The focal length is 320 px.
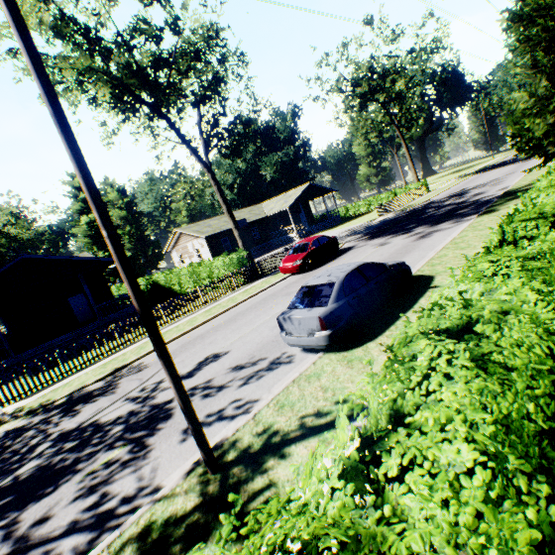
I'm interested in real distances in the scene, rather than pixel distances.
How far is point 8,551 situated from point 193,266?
67.1ft

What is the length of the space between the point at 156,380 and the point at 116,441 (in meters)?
2.95

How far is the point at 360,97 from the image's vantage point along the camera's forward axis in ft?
135

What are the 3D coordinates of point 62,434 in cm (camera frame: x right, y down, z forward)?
(-579, 423, 890)

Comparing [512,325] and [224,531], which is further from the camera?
[512,325]

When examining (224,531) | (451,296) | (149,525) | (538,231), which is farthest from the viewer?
(538,231)

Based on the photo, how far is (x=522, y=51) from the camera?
52.1ft

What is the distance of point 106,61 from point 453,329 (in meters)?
24.1

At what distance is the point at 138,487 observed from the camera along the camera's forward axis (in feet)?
18.7

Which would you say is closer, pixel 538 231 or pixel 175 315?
pixel 538 231

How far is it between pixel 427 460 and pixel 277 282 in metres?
17.0

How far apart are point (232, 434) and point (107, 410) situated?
213 inches

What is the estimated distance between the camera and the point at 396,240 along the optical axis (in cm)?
1852

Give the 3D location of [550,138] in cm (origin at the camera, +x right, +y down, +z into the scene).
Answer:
(1467, -750, 1635)

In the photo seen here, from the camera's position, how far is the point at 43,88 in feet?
13.4

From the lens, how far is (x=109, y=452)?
714cm

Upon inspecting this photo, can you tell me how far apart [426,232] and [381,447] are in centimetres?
1796

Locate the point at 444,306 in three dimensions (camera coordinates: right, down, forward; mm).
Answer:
(1810, 310, 3385)

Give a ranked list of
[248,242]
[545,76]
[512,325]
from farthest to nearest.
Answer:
[248,242] → [545,76] → [512,325]

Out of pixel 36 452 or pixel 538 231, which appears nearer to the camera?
pixel 538 231

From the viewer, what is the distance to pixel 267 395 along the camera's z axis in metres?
7.03

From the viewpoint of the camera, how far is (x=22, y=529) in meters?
5.73

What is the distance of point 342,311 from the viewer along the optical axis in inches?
298
